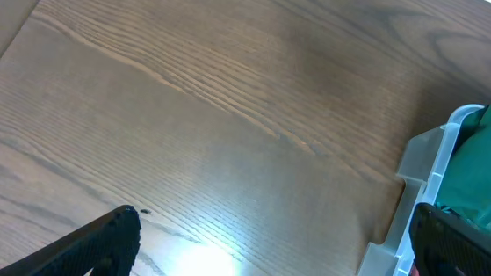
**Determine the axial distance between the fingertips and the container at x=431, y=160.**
19 centimeters

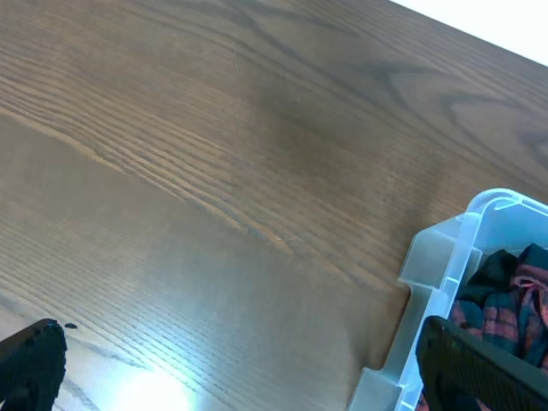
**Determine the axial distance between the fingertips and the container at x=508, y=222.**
22 centimeters

